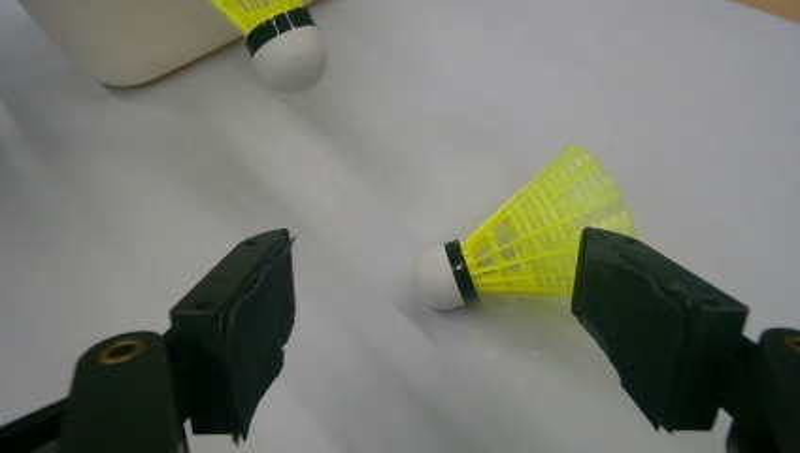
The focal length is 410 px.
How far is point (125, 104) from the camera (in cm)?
25.4
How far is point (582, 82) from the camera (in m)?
0.254
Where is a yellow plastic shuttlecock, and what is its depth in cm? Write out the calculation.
Location: (516, 259)
Opposite edges: (449, 308), (614, 185)
Size in the image = sqrt((614 - 449)**2 + (308 - 185)**2) = 206 px
Actual size ~ 7.6 cm
Depth = focal length * actual size / size in the image = 410 * 7.6 / 206 = 15.1 cm
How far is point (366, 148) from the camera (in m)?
0.229
